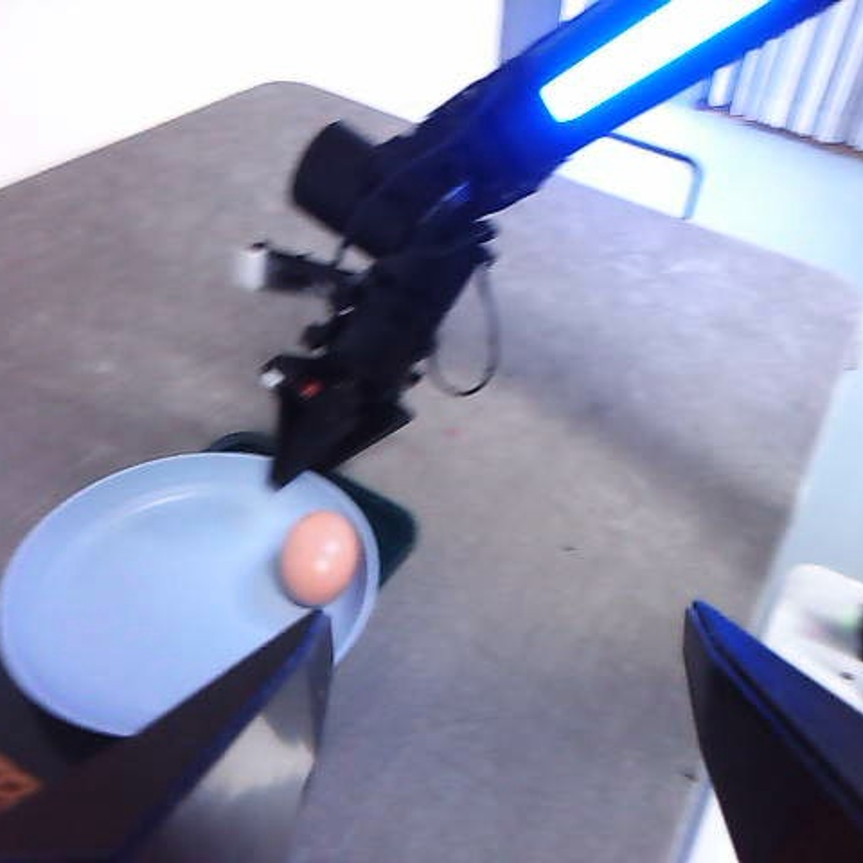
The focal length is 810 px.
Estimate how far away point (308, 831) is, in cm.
41.2
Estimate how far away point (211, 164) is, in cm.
92.5
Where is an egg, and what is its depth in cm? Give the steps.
Position in the image: (320, 549)
Endpoints: (281, 558), (360, 558)
Size in pixels = 360 − 281 = 79 px
Actual size ≈ 4.8 cm
Depth = focal length × actual size / size in pixels = 810 × 4.8 / 79 = 49.2 cm
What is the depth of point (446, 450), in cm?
63.3
